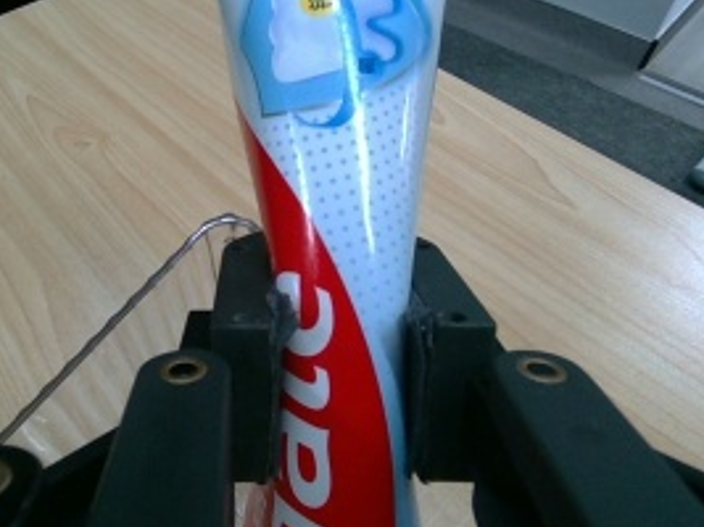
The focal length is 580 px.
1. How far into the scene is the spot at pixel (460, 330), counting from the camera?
7.9 cm
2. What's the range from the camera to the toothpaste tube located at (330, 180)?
7.9 cm
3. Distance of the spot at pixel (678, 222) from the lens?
30.2 cm
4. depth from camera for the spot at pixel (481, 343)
8.0 cm
